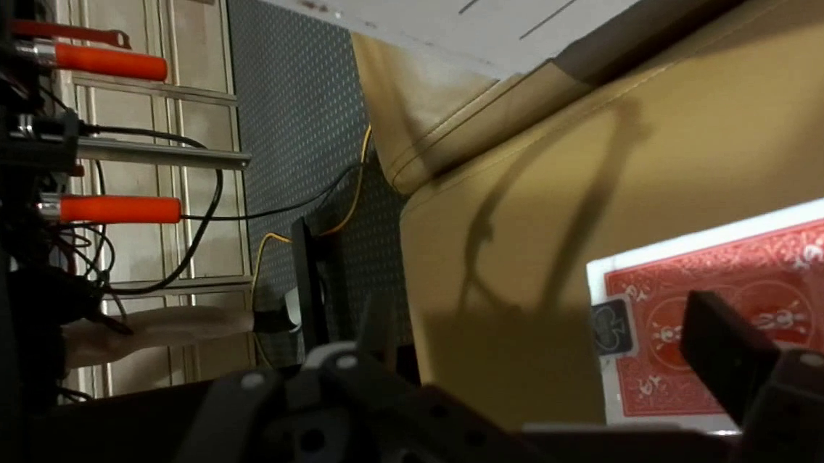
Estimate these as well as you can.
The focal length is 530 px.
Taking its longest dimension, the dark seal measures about 20 millimetres.
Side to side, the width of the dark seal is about 14 millimetres.
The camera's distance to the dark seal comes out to 199 millimetres.
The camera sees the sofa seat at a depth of 219 millimetres.
